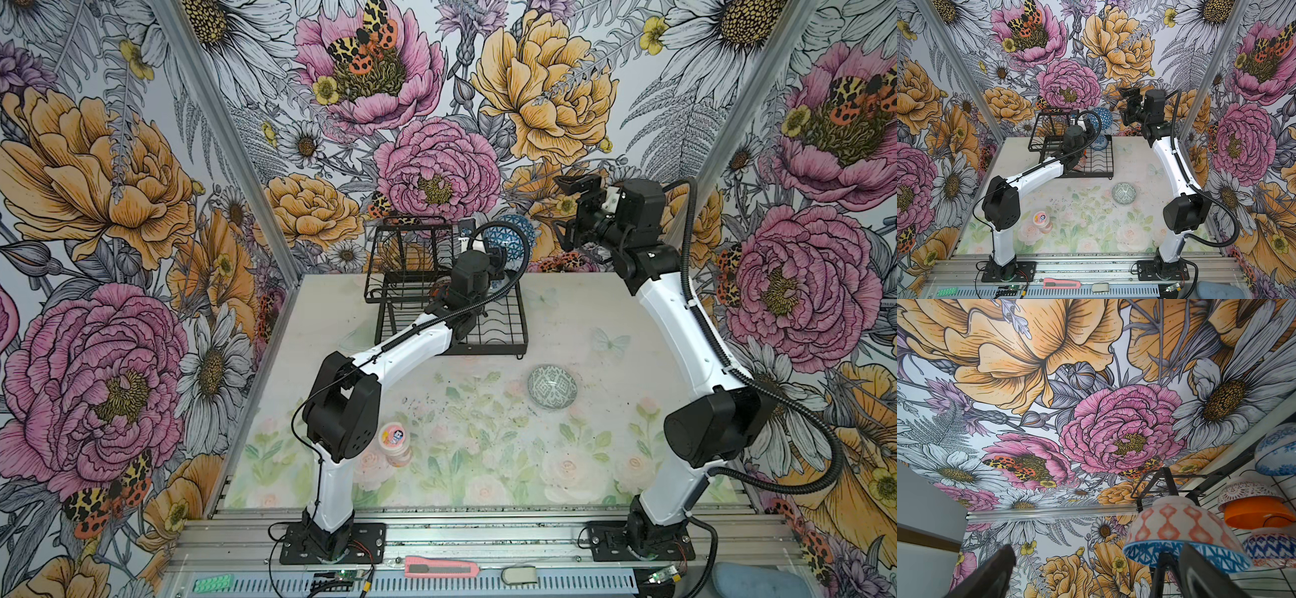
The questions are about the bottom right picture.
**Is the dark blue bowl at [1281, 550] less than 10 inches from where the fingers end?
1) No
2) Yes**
1) No

